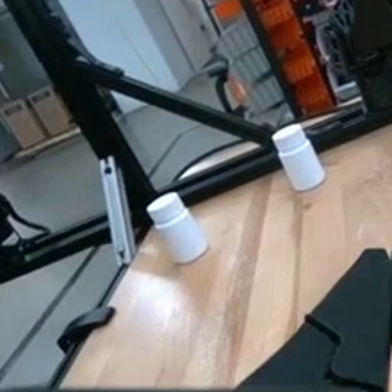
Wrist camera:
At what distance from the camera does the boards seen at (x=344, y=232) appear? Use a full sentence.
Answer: In camera coordinates, the boards seen at (x=344, y=232) has a depth of 532 mm.
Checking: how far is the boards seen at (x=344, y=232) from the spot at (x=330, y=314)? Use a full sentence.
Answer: Taking depth into account, the boards seen at (x=344, y=232) and the spot at (x=330, y=314) are 475 mm apart.
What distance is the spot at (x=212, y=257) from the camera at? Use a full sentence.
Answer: The camera is separated from the spot at (x=212, y=257) by 640 mm.
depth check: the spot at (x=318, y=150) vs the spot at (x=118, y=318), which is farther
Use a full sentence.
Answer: Comparing how far the spot at (x=318, y=150) and the spot at (x=118, y=318) are from the camera, the farther is the spot at (x=318, y=150).
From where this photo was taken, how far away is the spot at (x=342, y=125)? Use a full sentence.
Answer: Looking through the camera, the spot at (x=342, y=125) is about 753 mm away.
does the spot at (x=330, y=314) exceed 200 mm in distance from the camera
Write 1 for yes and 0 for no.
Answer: 0
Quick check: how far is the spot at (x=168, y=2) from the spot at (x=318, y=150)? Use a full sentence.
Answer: The distance separating the spot at (x=168, y=2) and the spot at (x=318, y=150) is roughly 5001 mm.
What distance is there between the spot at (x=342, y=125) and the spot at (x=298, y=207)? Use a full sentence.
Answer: The distance separating the spot at (x=342, y=125) and the spot at (x=298, y=207) is roughly 178 mm.
